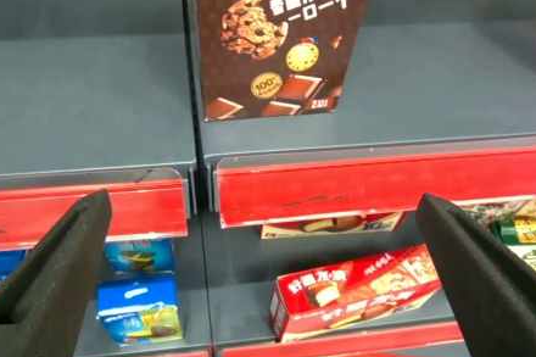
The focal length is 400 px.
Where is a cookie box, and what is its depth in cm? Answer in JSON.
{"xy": [277, 53], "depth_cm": 24.4}
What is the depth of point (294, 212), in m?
0.293
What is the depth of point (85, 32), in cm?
32.6
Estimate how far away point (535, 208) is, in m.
0.642
